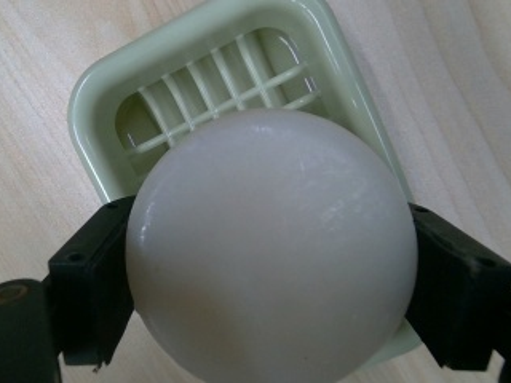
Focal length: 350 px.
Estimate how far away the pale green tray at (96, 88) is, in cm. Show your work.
Actual size ~ 8.4 cm
Edge pixels: (70, 103), (367, 96)
Apparent size = sqrt((367 - 70)**2 + (103 - 96)**2) = 297 px
Depth = focal length * actual size / apparent size = 350 * 8.4 / 297 = 9.9 cm
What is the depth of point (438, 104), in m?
0.126
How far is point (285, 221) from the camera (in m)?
0.071
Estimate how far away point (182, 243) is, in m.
0.073
